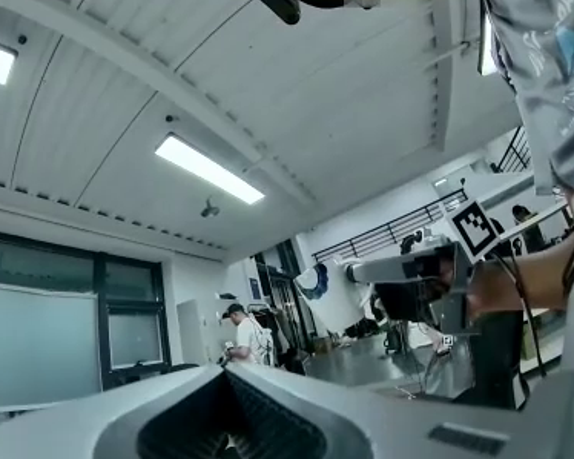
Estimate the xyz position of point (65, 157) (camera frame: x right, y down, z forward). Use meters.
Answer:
(-1.885, -0.705, 1.406)

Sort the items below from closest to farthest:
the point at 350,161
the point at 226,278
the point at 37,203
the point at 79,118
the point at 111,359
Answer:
the point at 79,118
the point at 37,203
the point at 111,359
the point at 350,161
the point at 226,278

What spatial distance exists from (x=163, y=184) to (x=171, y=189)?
128 millimetres

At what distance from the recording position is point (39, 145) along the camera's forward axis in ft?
3.85

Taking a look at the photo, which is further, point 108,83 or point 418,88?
point 418,88

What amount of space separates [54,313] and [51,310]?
0.05m

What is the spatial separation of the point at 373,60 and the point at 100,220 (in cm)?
330.1

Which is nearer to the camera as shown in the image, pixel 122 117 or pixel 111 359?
pixel 122 117

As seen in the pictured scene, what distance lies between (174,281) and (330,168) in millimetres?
2672

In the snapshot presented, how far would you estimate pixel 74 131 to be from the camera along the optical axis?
128.2cm

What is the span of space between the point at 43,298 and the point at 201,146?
2415mm

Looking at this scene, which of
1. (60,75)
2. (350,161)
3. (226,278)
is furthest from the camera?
(226,278)

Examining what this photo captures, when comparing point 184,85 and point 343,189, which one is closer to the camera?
point 184,85

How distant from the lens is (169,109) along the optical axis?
1.56 meters

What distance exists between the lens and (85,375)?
1.60 metres

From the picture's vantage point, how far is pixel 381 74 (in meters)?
1.95

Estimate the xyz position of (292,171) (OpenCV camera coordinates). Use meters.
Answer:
(0.077, -0.711, 2.848)

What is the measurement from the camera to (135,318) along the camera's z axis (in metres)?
2.50

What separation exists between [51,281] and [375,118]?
4.12 meters

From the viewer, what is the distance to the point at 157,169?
2.04m

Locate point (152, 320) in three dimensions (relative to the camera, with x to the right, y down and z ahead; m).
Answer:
(-1.848, 1.288, 2.723)

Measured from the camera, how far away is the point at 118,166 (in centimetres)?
178.7

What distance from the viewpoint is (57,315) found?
5.305ft
